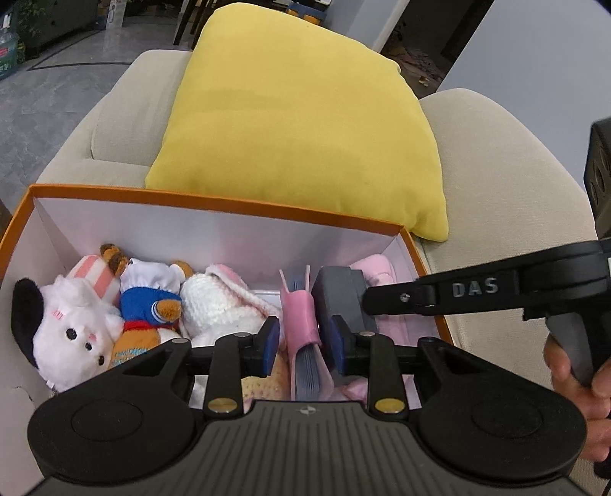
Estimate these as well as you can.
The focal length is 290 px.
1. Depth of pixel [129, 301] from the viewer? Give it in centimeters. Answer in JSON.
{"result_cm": 15.5}
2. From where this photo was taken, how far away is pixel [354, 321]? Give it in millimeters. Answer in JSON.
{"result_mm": 164}
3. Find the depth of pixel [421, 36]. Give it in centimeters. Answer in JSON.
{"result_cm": 240.0}
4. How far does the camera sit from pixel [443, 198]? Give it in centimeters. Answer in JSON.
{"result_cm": 41.7}
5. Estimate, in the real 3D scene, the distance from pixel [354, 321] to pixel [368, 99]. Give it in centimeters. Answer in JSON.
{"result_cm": 32.6}
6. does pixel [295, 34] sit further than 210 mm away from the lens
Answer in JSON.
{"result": true}
